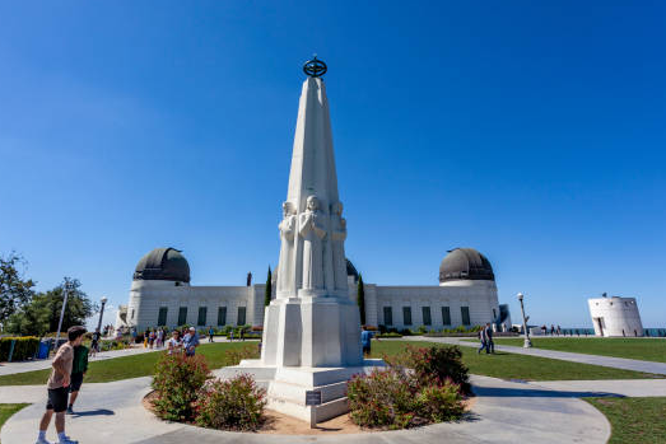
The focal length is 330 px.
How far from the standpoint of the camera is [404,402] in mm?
6249

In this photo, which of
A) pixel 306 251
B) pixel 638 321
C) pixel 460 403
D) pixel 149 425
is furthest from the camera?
pixel 638 321

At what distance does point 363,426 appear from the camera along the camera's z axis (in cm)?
603

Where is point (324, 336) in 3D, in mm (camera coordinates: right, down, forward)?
(-245, 2888, 8343)

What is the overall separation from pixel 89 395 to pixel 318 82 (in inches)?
443

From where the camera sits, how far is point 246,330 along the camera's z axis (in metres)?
41.2

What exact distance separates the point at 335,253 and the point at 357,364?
9.80 feet

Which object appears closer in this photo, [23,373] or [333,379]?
[333,379]

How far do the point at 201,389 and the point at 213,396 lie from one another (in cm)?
77

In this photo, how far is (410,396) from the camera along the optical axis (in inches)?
256

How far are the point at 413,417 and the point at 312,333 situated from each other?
9.77ft

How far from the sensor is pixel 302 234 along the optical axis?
922cm

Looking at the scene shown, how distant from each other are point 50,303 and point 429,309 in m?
47.1

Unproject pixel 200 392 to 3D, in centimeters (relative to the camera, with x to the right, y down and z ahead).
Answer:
(-267, 343, 656)

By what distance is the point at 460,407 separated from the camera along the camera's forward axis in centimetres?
644

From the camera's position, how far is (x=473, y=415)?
6547mm

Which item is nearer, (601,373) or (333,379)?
(333,379)

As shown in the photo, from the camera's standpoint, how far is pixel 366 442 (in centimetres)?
506

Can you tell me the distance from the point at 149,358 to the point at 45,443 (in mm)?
15963

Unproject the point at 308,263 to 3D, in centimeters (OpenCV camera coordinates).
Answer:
(-68, 114, 891)

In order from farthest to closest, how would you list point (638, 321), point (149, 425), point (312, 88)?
1. point (638, 321)
2. point (312, 88)
3. point (149, 425)

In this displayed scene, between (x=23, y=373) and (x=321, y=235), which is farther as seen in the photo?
(x=23, y=373)

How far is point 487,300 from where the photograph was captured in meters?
49.3
